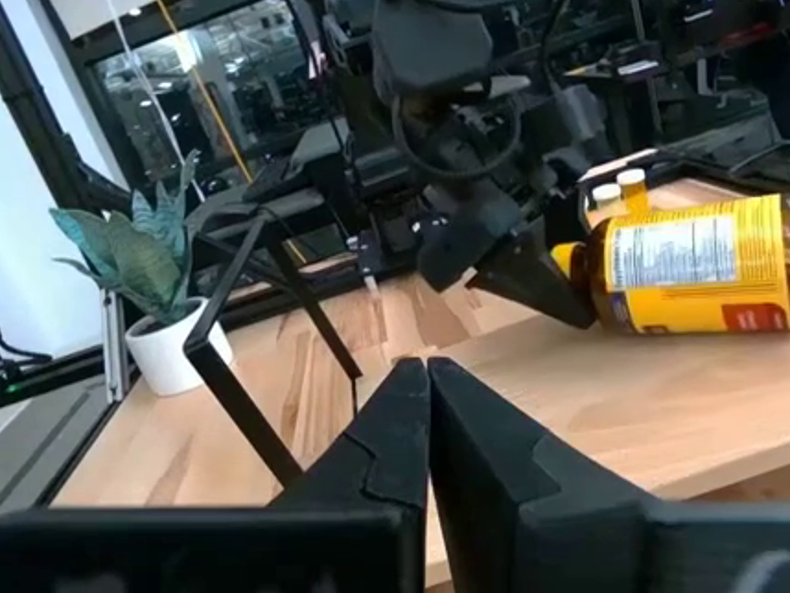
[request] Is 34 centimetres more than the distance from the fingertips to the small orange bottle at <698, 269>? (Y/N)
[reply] Y
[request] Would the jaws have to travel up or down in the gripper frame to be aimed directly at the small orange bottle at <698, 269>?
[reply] down
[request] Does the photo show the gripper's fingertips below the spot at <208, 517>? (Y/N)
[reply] N
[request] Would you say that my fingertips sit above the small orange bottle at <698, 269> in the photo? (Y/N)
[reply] N
